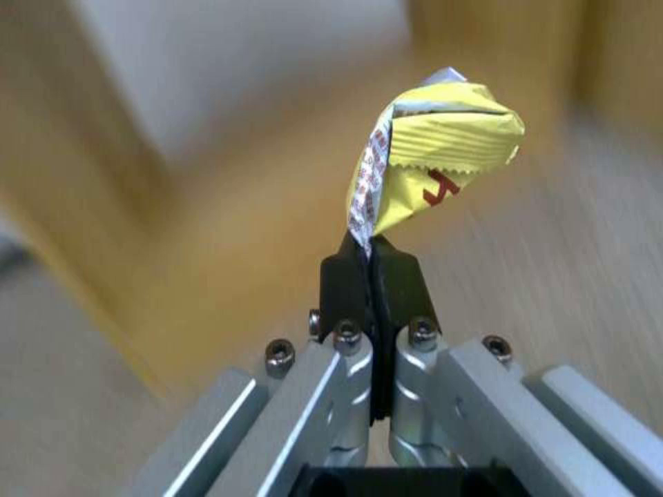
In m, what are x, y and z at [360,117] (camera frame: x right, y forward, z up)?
(0.042, 0.494, 0.141)

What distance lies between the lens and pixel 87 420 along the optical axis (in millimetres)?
391

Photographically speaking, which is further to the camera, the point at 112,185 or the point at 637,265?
the point at 112,185

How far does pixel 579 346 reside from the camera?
0.957ft

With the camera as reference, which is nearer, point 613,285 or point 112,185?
point 613,285

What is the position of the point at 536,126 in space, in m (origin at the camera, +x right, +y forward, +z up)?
(0.288, 0.472, 0.126)

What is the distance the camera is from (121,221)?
1.450 ft

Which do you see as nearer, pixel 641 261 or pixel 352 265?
pixel 352 265

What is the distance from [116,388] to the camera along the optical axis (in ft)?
1.346

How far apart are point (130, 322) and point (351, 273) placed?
35.3 centimetres

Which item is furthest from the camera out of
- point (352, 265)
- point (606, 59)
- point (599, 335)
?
point (606, 59)

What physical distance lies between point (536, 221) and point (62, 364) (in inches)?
24.03

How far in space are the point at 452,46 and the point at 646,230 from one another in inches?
12.33

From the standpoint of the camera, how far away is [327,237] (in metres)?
0.424

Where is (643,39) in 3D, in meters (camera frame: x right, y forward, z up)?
(0.350, 0.378, 0.174)

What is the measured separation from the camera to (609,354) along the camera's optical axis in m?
0.280

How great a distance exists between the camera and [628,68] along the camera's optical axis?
40.1 centimetres

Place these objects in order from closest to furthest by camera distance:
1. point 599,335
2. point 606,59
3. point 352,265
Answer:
point 352,265 → point 599,335 → point 606,59

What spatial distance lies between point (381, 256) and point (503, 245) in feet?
1.018

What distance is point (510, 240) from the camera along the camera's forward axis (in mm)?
382

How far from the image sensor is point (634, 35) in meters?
0.385

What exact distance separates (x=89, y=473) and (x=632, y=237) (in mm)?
587

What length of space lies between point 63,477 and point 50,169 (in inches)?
9.77
